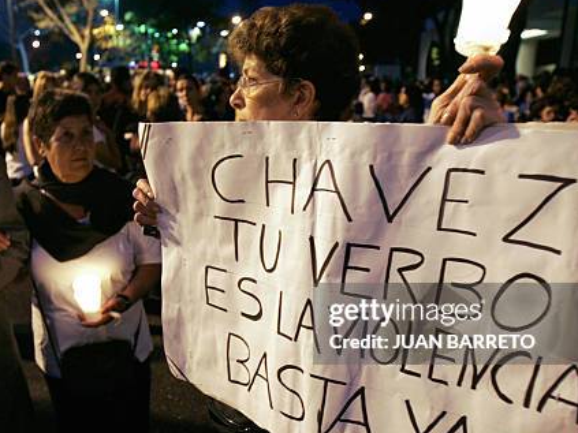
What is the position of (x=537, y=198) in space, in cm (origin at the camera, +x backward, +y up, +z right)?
(-114, 3, 50)

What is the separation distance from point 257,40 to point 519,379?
105 centimetres

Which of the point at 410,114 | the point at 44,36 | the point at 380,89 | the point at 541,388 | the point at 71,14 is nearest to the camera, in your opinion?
the point at 541,388

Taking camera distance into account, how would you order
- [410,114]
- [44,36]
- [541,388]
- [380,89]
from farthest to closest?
[44,36], [380,89], [410,114], [541,388]

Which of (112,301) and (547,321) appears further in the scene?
(112,301)

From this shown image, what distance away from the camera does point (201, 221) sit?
1.57 meters

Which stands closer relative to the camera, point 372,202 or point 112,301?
point 372,202

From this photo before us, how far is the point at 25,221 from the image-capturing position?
6.92ft

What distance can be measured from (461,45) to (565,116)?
20.3ft

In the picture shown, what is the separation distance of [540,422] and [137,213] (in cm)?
123

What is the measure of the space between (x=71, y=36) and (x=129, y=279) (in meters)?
28.1

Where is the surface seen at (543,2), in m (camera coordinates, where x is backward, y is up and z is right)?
(-30.89, 11.55, 13.60)

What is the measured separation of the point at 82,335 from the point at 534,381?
1610mm

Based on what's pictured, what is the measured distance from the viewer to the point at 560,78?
7.83 meters

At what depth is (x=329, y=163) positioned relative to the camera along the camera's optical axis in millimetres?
1319

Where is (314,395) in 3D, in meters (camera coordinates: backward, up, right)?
(-1.37, -0.45, 0.06)

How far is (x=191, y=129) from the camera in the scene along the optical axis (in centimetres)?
153

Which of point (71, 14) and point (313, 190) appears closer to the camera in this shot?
point (313, 190)

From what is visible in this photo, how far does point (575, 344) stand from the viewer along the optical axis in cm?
115

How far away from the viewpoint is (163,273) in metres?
1.68

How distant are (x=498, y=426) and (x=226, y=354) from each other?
2.43ft

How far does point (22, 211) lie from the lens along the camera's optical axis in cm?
214

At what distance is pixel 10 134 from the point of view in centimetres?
548
